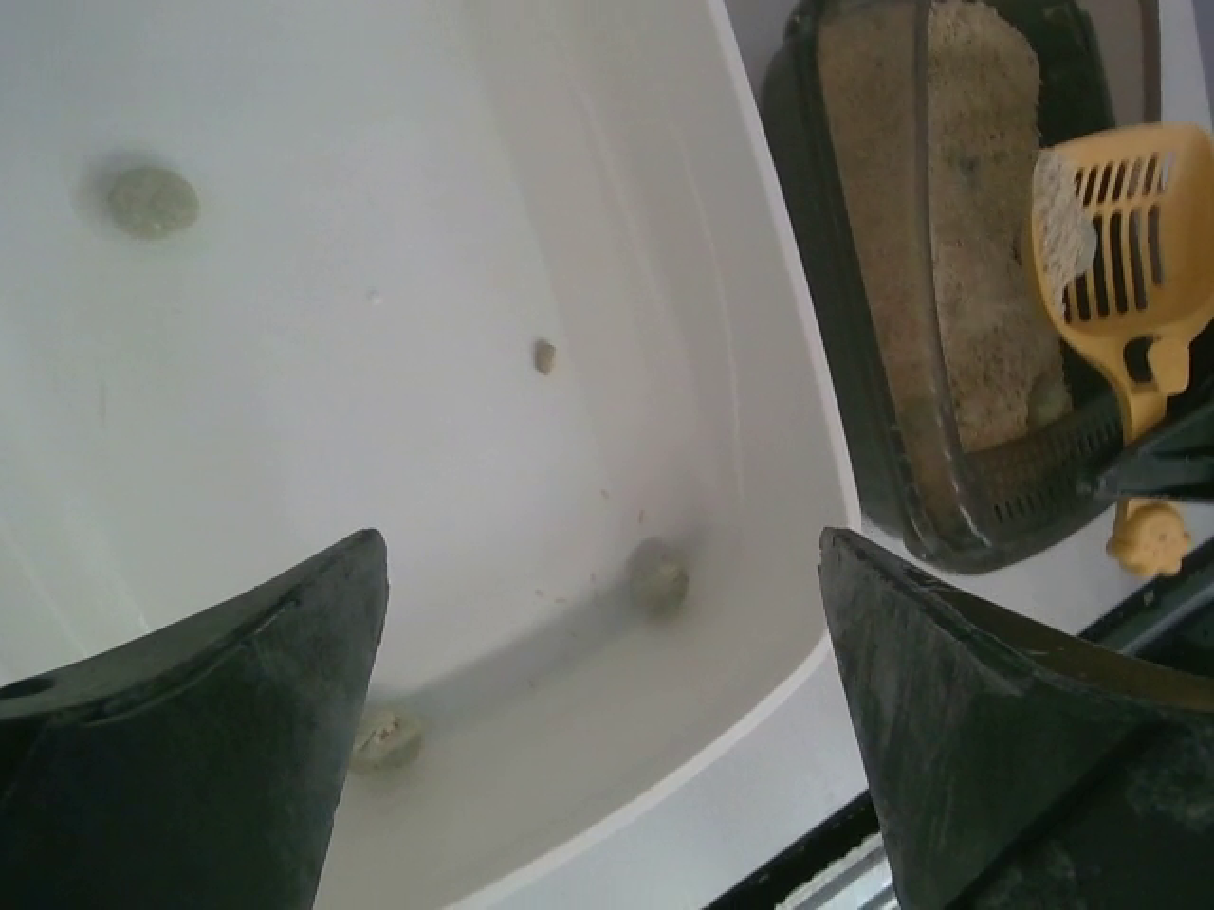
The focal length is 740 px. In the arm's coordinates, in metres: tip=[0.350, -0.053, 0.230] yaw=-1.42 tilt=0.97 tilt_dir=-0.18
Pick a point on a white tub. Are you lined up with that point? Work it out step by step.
White tub: at (380, 285)
Spot straight below the gripper: (412, 509)
Offset right in the image: about -0.015 m
Offset up in the image: about 0.102 m
Image right, in the arm's axes = (cos(yaw), sin(yaw)) = (cos(-1.42), sin(-1.42)) = (0.150, -0.989)
Image up, in the arm's axes = (-sin(yaw), cos(yaw)) = (0.989, 0.150)
Move = offset right * image right + offset up * image up = -0.015 * (0.150, -0.989) + 0.102 * (0.989, 0.150) = (0.099, 0.030) m
Goal = tip + move = (0.350, -0.053) + (0.099, 0.030) = (0.449, -0.023) m
Length of the move = sqrt(0.099^2 + 0.030^2) = 0.103 m
Lined up (within 0.02 m)? 0.103 >= 0.02, so no
